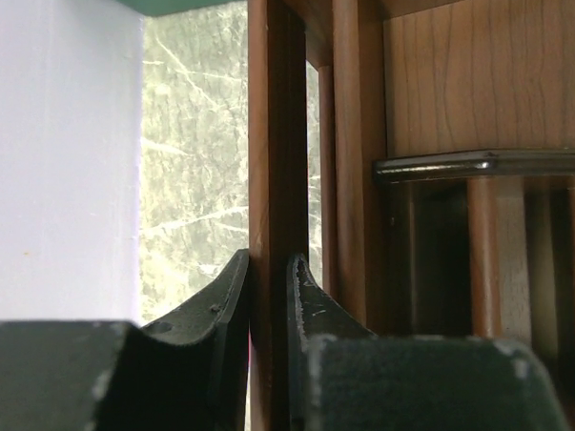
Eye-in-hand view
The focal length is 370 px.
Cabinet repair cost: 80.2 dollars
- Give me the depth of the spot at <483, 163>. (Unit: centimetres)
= 12
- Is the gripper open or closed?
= Mostly closed, around a wooden edge
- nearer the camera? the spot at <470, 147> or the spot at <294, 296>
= spot at <294, 296>
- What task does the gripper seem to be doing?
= It seems to be gripping the edge of a wooden panel or door, perhaps to move it.
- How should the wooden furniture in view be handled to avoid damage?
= Grip the wood gently and avoid scraping its polished surface.
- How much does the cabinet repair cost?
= 80.2 dollars
